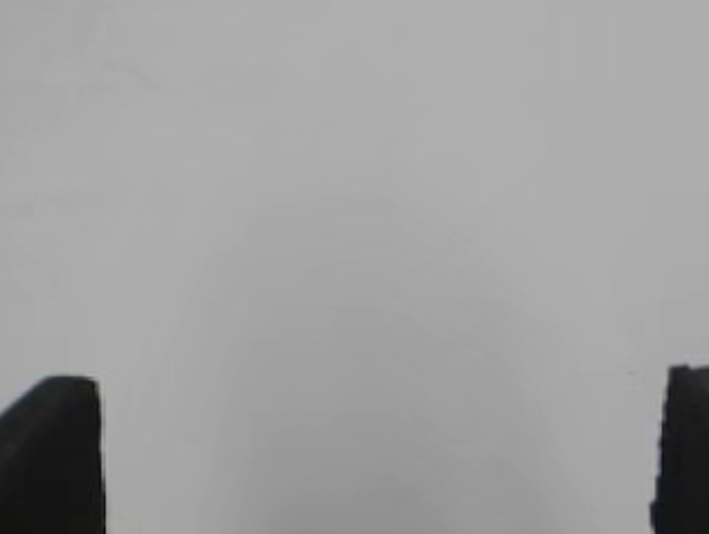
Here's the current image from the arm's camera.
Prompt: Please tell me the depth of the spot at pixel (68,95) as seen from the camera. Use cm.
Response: Approximately 44.7 centimeters.

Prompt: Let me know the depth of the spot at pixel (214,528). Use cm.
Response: Estimated at 34.8 centimeters.

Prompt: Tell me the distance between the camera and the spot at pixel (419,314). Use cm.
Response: Around 39.2 centimeters.

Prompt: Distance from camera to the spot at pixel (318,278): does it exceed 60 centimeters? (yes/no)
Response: No.

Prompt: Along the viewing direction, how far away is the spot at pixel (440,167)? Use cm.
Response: Somewhere near 43.0 centimeters.

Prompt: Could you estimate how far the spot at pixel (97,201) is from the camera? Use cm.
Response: 41.8 centimeters, roughly.

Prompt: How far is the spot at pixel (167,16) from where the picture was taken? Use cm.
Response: The depth is 47.5 centimeters.

